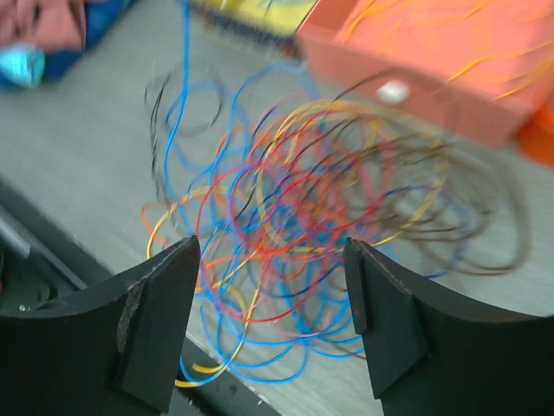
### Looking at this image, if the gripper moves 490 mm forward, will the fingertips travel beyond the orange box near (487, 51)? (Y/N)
Y

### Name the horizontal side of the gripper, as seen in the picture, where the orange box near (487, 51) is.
right

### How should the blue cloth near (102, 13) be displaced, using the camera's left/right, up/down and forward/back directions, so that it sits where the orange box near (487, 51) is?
402 mm right / 108 mm down / 129 mm back

